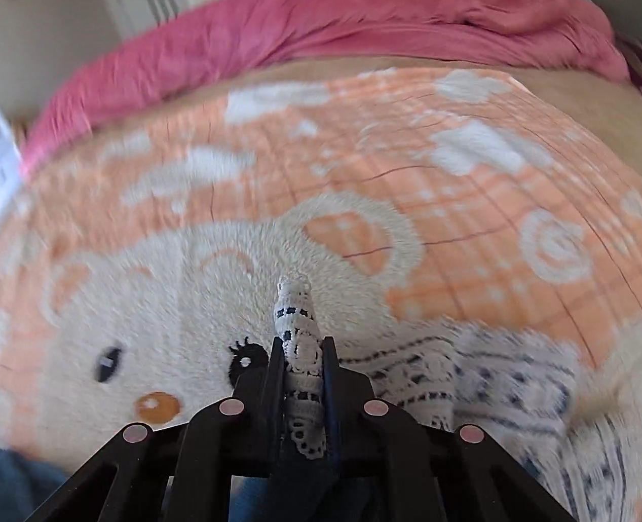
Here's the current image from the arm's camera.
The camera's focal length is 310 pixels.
Do you think the surface at x=143, y=77 or the surface at x=269, y=405 is closer to the camera? Format: JSON
Answer: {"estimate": "surface at x=269, y=405"}
Tell me how far it is between the surface at x=197, y=123 and the surface at x=250, y=21. (in centimeters) Format: JSON
Answer: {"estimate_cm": 33.2}
Identify the one closer to the camera: the surface at x=197, y=123 or the surface at x=548, y=380. Format: JSON
Answer: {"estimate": "surface at x=548, y=380"}
Between the surface at x=548, y=348 and the surface at x=96, y=221, how much farther out is the latter, in centimeters? Format: JSON
Answer: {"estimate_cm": 17.3}
What's the camera's distance to the surface at x=250, y=21, in centimeters? Format: JSON
Answer: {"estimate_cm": 51.0}
